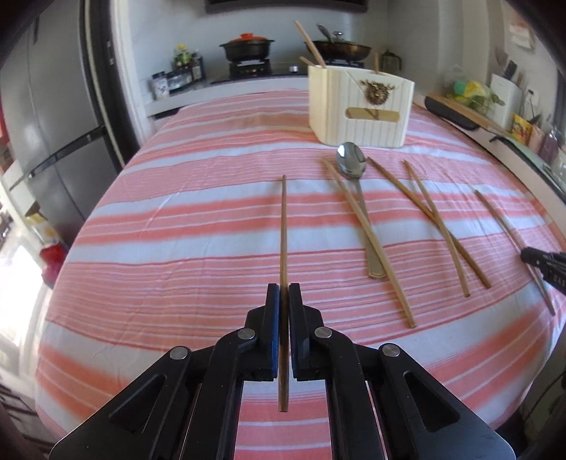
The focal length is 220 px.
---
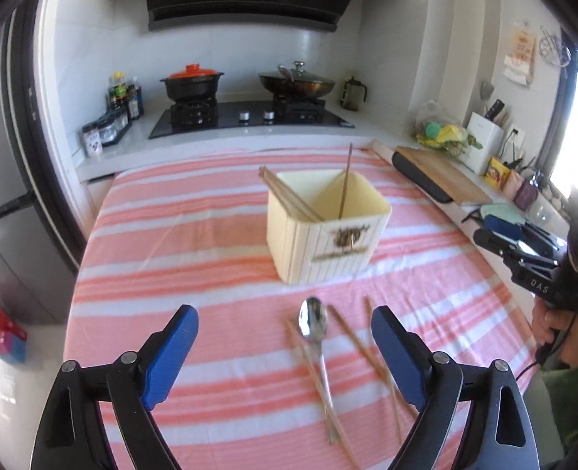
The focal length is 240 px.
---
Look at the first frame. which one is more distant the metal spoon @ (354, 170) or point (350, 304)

The metal spoon @ (354, 170) is the farther one.

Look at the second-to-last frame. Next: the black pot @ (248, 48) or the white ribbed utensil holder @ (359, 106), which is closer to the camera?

That's the white ribbed utensil holder.

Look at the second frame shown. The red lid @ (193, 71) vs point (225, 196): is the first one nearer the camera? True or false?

False.

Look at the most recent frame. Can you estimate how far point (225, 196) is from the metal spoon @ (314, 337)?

approx 13.9 inches

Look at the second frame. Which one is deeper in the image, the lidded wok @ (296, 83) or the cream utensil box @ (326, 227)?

The lidded wok is further.

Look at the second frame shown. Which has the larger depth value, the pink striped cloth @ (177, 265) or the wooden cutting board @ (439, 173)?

The wooden cutting board, it's more distant.

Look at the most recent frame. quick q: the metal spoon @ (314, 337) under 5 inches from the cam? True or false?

False.

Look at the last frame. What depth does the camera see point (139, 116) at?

The depth is 32.7 inches.

